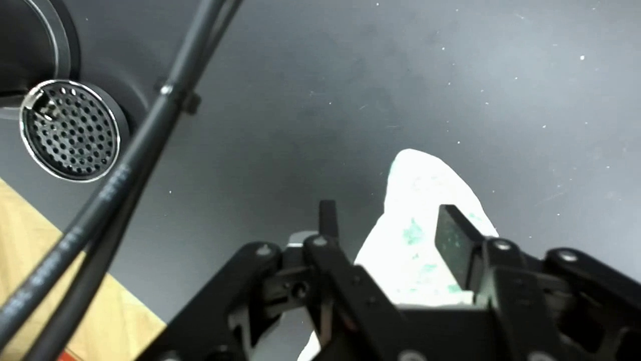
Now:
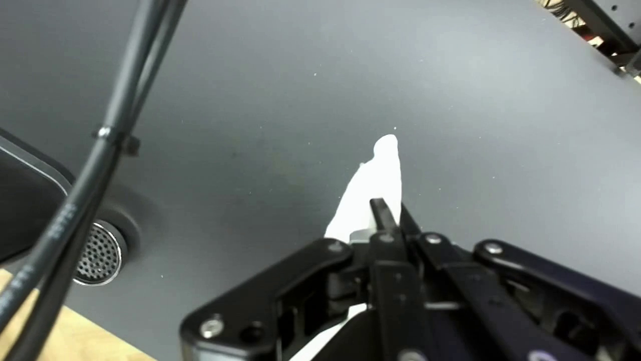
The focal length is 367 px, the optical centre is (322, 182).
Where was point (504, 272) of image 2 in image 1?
on the gripper
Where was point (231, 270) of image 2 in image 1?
[269, 209]
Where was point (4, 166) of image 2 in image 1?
out of view
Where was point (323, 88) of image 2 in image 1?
out of view
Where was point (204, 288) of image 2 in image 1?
[224, 223]
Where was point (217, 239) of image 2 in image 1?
[261, 161]
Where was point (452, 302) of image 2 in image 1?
on the gripper
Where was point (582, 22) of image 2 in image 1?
out of view
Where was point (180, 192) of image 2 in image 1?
[225, 77]
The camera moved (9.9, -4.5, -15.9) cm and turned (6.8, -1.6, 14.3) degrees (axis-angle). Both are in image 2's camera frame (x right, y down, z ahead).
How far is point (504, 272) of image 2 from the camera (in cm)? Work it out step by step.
In image 1: it moves with the camera, so can't triangulate
Estimated depth: about 11.3 cm
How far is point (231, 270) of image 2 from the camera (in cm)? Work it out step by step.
In image 1: (269, 209)
Lens distortion: small
With the camera's turn undone = (269, 209) rotated by (-6.8, 1.6, -14.3) degrees = (292, 264)
Parallax in x = 292 - 231 = 61 px
Pixels from centre = 292 - 322 = -30 px
Depth = (focal length * move right - pixels from centre * move ahead) / parallax = (367 * 9.9 - (-30) * (-15.9)) / 61 = (3633.3 - 477) / 61 = 3156.3 / 61 = 51.7 cm
